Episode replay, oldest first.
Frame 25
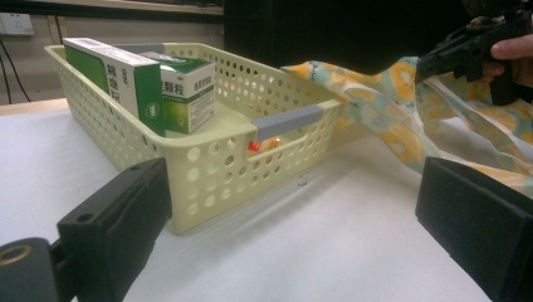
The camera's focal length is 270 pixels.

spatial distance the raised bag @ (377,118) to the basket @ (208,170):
18.3 centimeters.
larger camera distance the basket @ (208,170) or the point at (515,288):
The basket @ (208,170).
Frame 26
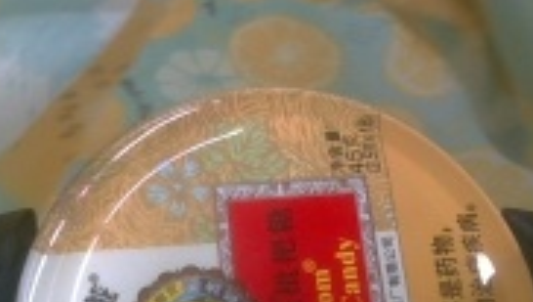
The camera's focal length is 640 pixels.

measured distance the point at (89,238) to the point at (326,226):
2.8 centimeters.
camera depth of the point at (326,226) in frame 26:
7.5 centimeters.
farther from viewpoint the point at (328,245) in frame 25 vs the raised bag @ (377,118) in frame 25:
The raised bag @ (377,118) in frame 25.
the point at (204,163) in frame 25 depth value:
18.3 centimeters.
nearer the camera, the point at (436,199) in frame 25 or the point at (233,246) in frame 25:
The point at (436,199) in frame 25.
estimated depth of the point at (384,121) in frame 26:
8.1 centimeters.
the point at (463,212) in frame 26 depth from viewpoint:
7.8 centimeters.
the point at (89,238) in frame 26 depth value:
7.1 centimeters.
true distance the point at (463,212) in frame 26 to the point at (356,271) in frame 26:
1.5 centimeters.
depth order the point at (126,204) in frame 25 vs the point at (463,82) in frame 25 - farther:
The point at (463,82) in frame 25.
